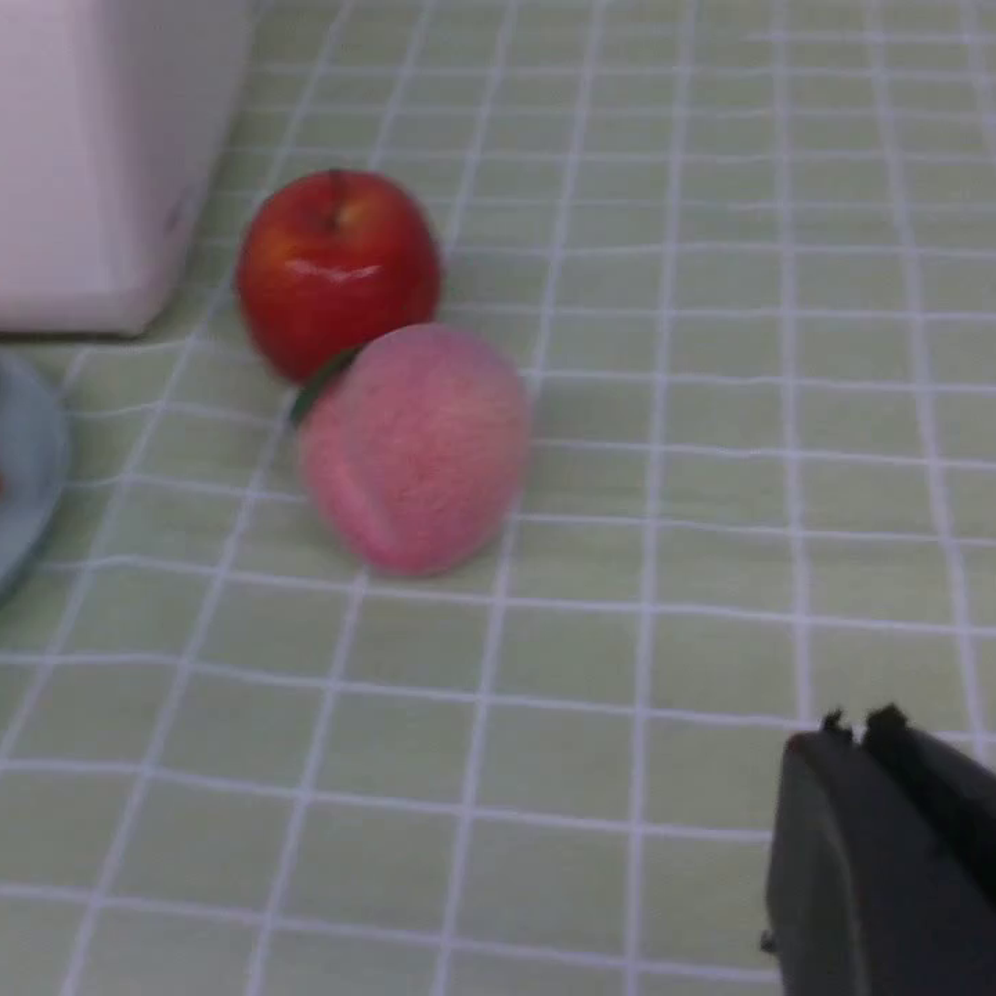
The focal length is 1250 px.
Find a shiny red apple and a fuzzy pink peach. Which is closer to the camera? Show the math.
Shiny red apple: at (336, 267), depth ≈ 45.5 cm
Fuzzy pink peach: at (417, 423), depth ≈ 39.1 cm
Comparison: 39.1 < 45.5
Answer: fuzzy pink peach
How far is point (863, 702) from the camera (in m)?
0.386
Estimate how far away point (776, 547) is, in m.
0.430
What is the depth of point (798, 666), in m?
0.396
